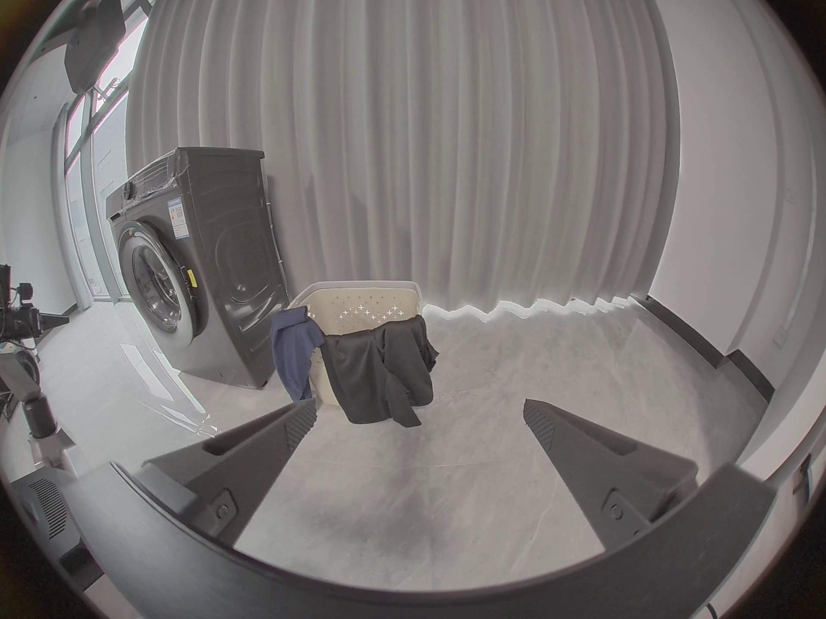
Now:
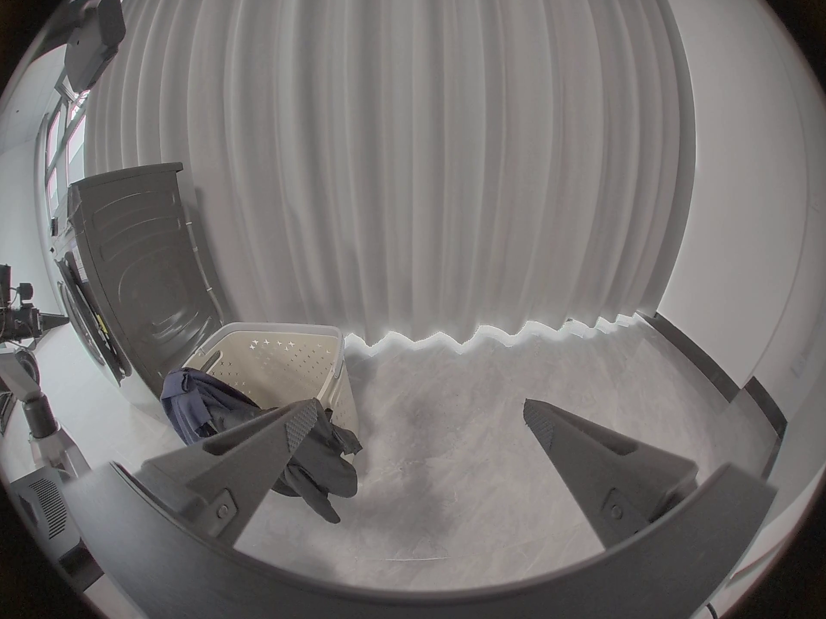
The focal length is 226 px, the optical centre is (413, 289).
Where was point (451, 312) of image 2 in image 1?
[480, 288]
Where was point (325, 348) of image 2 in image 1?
[401, 300]
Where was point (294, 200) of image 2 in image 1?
[359, 192]
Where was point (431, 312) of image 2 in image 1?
[463, 288]
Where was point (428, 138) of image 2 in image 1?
[468, 151]
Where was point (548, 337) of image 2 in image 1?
[555, 311]
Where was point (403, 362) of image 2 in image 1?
[441, 327]
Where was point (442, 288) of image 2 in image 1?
[473, 266]
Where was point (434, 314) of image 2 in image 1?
[465, 289]
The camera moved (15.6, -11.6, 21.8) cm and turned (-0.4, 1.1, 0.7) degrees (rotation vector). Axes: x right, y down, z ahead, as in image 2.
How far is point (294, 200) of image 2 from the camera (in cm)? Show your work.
Same point in image 1: (359, 192)
Lens distortion: too large to triangulate
Estimated depth ≈ 69.5 cm
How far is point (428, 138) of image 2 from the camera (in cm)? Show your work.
Same point in image 1: (468, 151)
Lens distortion: too large to triangulate
Estimated depth ≈ 59.9 cm
